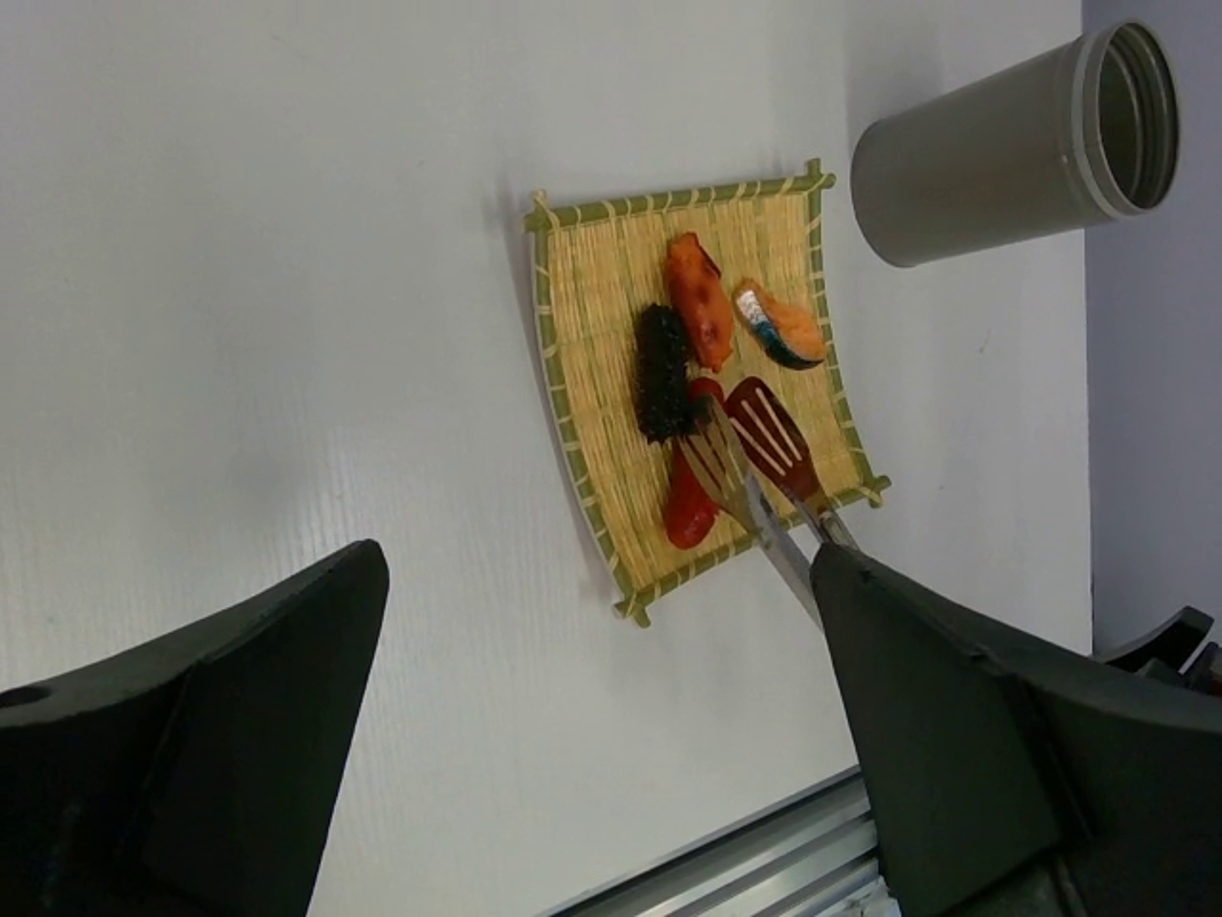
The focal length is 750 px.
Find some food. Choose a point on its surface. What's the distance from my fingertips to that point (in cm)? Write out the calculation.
Where the fingertips would meet: at (604, 562), depth ~ 14.9 cm
Food: at (694, 277), depth ~ 40.5 cm
Ahead = object depth - fingertip depth = 40.5 - 14.9 = 25.6 cm
Right of the fingertips ~ 4.6 cm
Down from the fingertips ~ -12.1 cm
Straight-line distance = sqrt(ahead**2 + right**2 + down**2) = sqrt(25.6**2 + 4.6**2 + (-12.1)**2) = 28.7 cm
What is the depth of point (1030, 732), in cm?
7.5
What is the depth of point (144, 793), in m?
0.072
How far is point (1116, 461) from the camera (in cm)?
75.6
